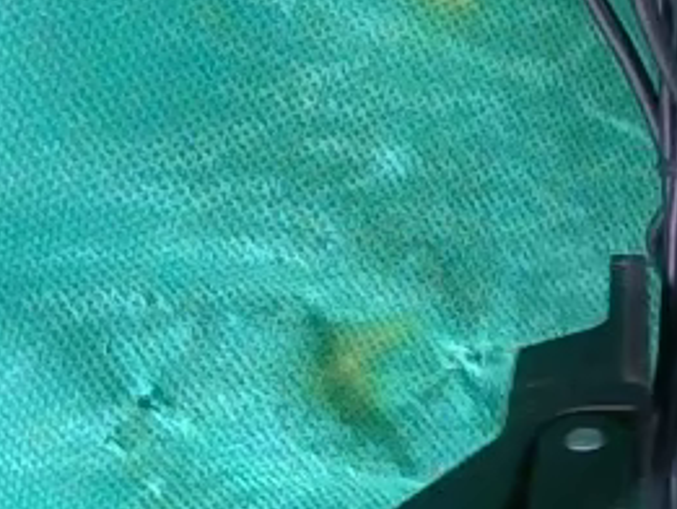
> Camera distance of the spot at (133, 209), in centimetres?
About 16.2 cm.
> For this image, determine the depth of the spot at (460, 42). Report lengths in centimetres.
About 16.1 cm.
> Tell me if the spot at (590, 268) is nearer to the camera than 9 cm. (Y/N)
N.
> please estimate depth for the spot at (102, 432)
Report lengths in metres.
About 0.169 m.
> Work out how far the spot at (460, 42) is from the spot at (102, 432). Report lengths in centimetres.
About 7.3 cm.
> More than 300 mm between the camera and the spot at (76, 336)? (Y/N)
N.
